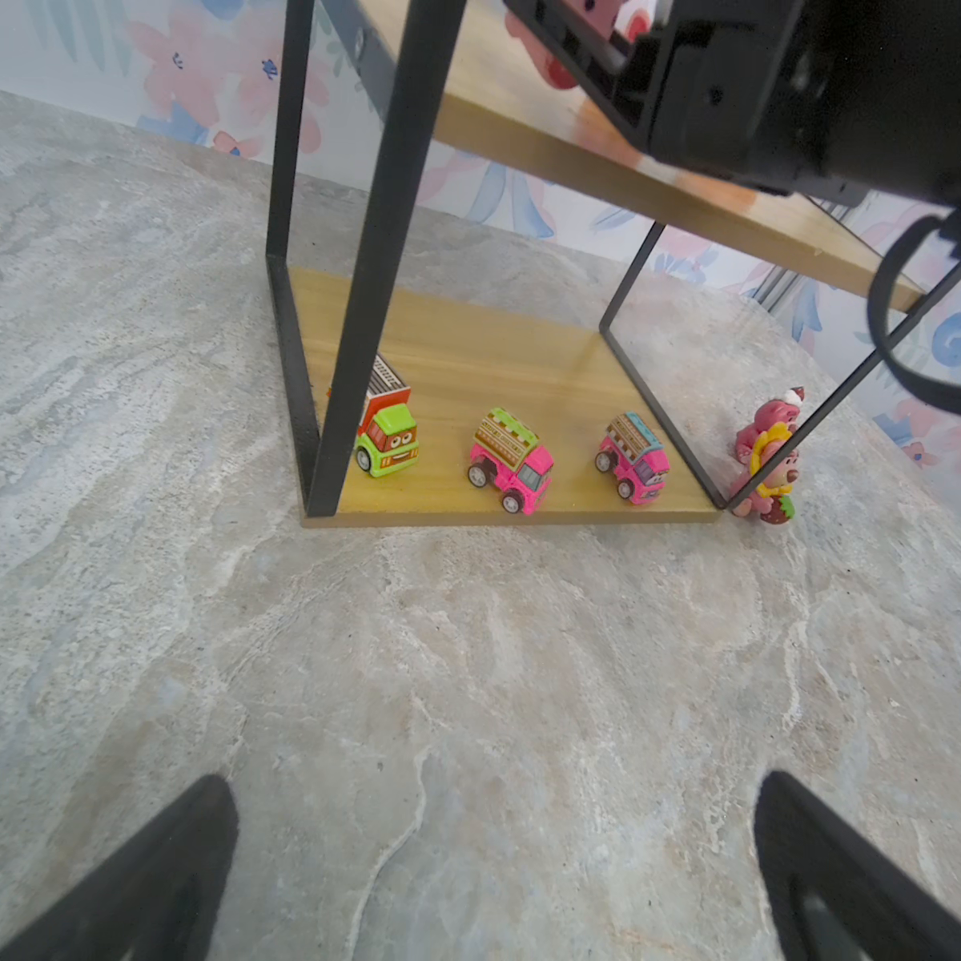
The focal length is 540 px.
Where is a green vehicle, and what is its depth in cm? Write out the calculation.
Location: (386, 438)
Opposite edges: (380, 476), (402, 380)
Apparent span = sqrt((402 - 380)**2 + (476 - 380)**2) = 98 px
Real span ~ 4.6 cm
Distance = focal length * real span / apparent span = 540 * 4.6 / 98 = 25.3 cm
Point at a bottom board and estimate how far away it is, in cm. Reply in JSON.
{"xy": [490, 350], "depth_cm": 39.7}
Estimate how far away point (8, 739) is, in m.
0.164
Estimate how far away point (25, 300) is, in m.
0.270
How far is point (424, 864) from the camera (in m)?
0.187
